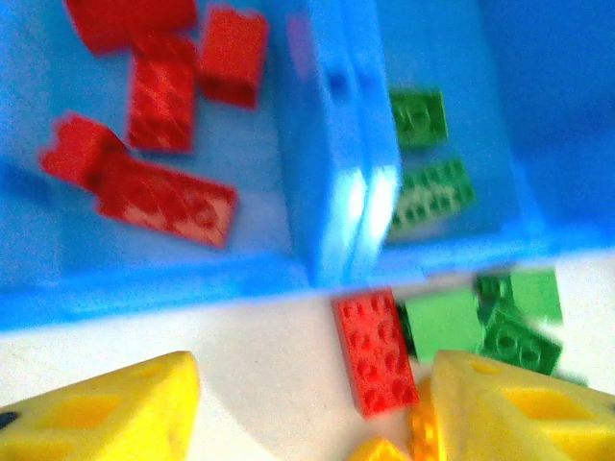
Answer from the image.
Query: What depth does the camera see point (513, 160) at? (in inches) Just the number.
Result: 9.7
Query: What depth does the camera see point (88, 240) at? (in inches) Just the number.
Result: 8.0
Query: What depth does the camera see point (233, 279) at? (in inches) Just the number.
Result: 6.2
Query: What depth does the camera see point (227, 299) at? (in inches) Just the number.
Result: 6.2
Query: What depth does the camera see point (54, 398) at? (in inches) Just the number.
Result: 2.7
